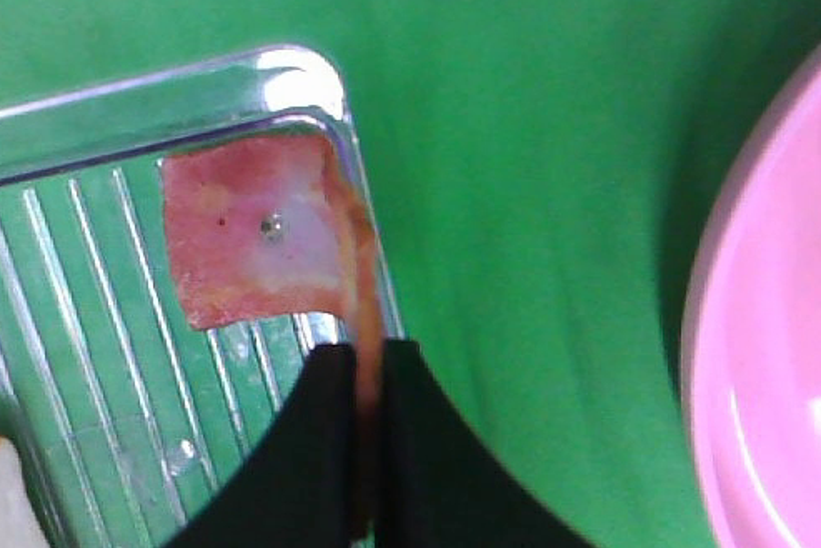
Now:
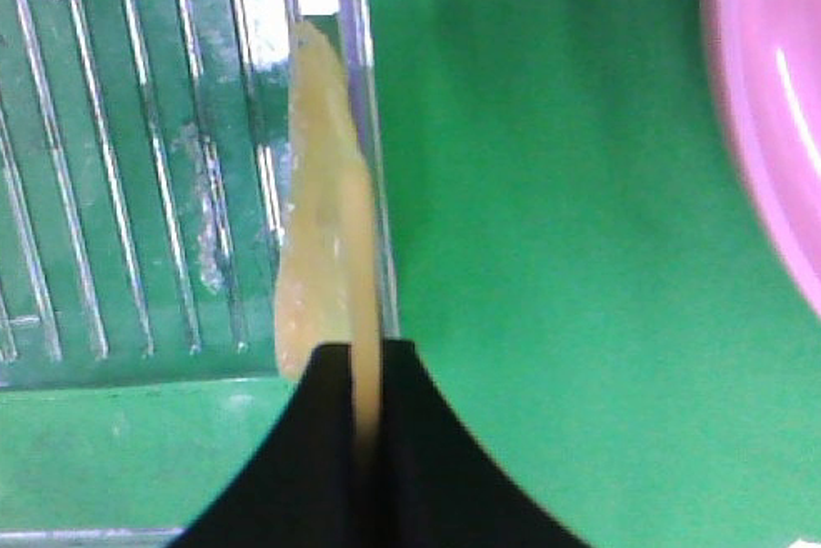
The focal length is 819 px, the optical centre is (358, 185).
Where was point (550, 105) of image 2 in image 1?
[587, 504]
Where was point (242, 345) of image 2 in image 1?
out of view
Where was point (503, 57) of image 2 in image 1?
[545, 473]
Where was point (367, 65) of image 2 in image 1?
hidden
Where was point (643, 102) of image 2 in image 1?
[659, 496]
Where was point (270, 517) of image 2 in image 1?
on the gripper
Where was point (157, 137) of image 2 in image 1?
out of view
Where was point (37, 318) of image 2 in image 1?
out of view
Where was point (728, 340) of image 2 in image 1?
out of view
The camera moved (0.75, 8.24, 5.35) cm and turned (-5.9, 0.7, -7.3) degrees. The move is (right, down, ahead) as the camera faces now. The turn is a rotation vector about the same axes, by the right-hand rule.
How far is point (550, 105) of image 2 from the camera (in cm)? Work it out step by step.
In image 1: (587, 504)
Lens distortion: small
Corrected for the turn = (587, 504) rotated by (5.9, -0.7, 7.3) degrees = (533, 434)
Parallax in y = 434 - 105 = 329 px
Pixels from centre = 434 - 185 = 249 px
Depth = (focal length · move down - pixels from centre · move ahead) / parallax = (819 · 8.24 - 249 · 5.35) / 329 = (6748.56 - 1332.15) / 329 = 5416.41 / 329 = 16.5 cm
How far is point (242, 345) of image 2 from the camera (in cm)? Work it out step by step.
In image 1: out of view, so can't triangulate
Depth ≈ 18.9 cm
